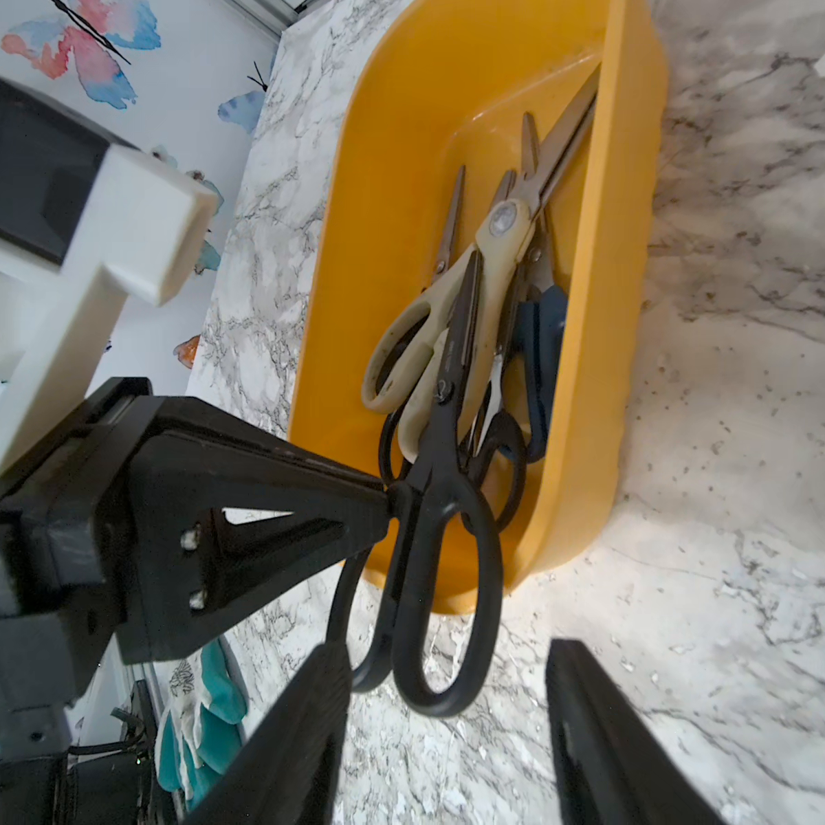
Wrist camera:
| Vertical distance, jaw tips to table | 4.2 in |
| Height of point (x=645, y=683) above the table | 0.0 in |
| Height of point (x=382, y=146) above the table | 2.0 in |
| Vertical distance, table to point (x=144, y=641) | 5.5 in |
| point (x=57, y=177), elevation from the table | 7.0 in |
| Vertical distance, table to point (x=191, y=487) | 5.5 in |
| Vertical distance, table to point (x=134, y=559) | 5.8 in |
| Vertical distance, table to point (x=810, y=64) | 0.0 in |
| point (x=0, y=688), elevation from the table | 6.7 in |
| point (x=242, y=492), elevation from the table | 5.0 in |
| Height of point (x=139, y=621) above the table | 5.6 in |
